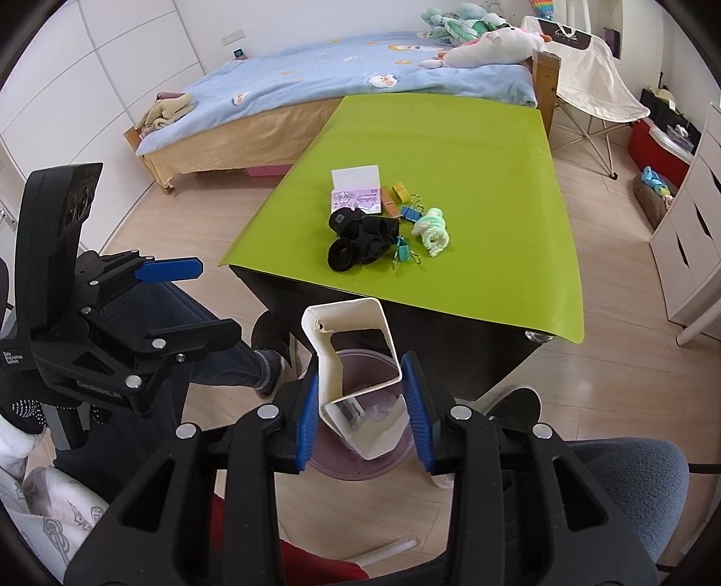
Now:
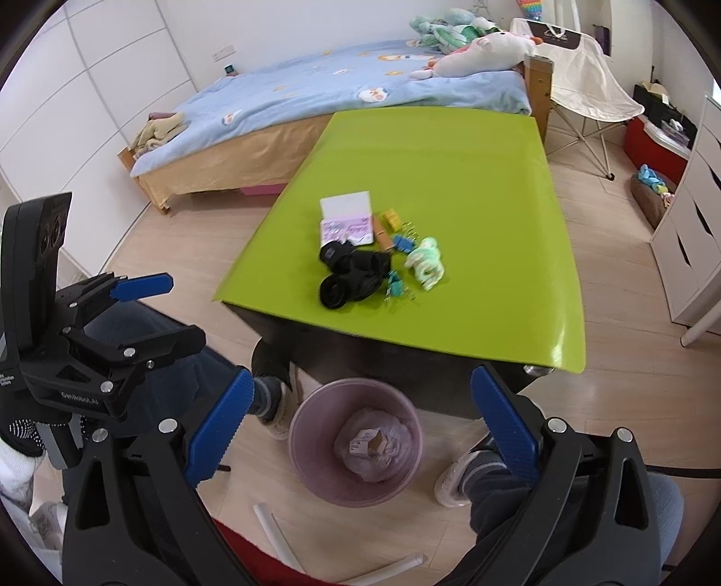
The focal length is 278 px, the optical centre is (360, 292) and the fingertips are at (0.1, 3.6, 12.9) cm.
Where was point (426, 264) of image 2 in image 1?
[432, 231]
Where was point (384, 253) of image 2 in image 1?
[392, 218]
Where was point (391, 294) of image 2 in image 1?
[398, 258]
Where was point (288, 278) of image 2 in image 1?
[296, 243]
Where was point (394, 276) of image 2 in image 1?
[402, 241]
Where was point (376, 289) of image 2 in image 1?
[383, 252]
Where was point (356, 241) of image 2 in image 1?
[365, 210]
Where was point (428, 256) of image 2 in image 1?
[434, 223]
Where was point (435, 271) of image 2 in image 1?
[441, 239]
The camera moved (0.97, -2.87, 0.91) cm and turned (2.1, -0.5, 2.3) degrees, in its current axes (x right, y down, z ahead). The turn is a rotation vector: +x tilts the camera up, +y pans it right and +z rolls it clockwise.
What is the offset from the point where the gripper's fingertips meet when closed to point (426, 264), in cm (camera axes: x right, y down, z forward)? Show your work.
Same point in image 1: (432, 231)
Lens distortion: too large to triangulate
Depth by eye ≈ 26.9 cm
Right of the camera = (x − centre x) × depth ÷ focal length = (426 − 360) × 26.9 ÷ 278 = 6.4 cm
Down from the camera = (y − centre y) × depth ÷ focal length = (264 − 292) × 26.9 ÷ 278 = -2.7 cm
Offset = (right, down, depth) − fingertips = (6.4, -2.7, 26.9) − (0.1, 3.6, 12.9) = (6.3, -6.3, 14.0) cm
Between the fingers? no
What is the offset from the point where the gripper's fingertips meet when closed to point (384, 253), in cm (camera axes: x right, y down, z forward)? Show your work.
Same point in image 1: (392, 218)
Lens distortion: small
With the camera's turn undone = (392, 218) rotated by (-2.1, 0.5, -2.3) degrees = (391, 227)
Disparity in y = 227 − 253 = -26 px
Pixels from centre = 227 − 292 = -65 px
Depth = (focal length × move down − pixels from centre × move ahead) ÷ disparity = (278 × (-2.87) − (-65) × 0.91) ÷ (-26) = (-797.86 − (-59.15)) ÷ (-26) = -738.71 ÷ (-26) = 28.4 cm
Right of the camera = (x − centre x) × depth ÷ focal length = (384 − 360) × 28.4 ÷ 278 = 2.5 cm
Down from the camera = (y − centre y) × depth ÷ focal length = (253 − 292) × 28.4 ÷ 278 = -4.0 cm
Offset = (right, down, depth) − fingertips = (2.5, -4.0, 28.4) − (0.1, 3.6, 12.9) = (2.4, -7.6, 15.5) cm
Between the fingers? no
